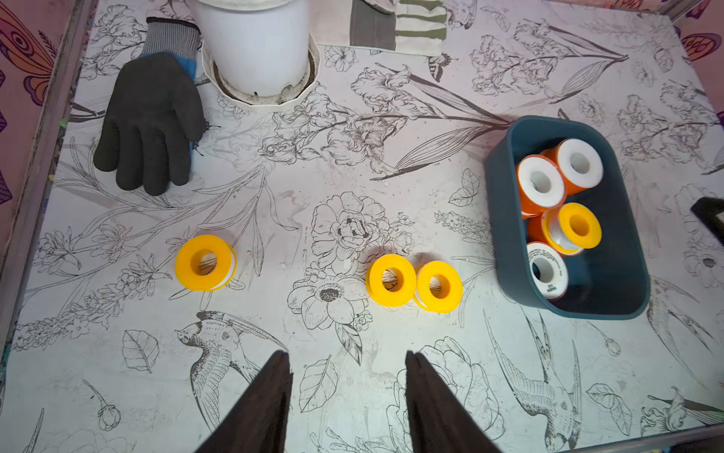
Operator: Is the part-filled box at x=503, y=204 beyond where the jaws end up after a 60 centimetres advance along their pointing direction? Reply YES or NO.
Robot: NO
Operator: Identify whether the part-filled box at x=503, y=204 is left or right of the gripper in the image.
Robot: right
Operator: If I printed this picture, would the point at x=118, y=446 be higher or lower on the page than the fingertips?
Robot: lower
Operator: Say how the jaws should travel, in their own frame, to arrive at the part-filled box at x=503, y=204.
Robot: 20.2 centimetres to the right, then 4.3 centimetres down, then 24.5 centimetres forward
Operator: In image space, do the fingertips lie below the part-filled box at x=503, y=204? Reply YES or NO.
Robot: YES
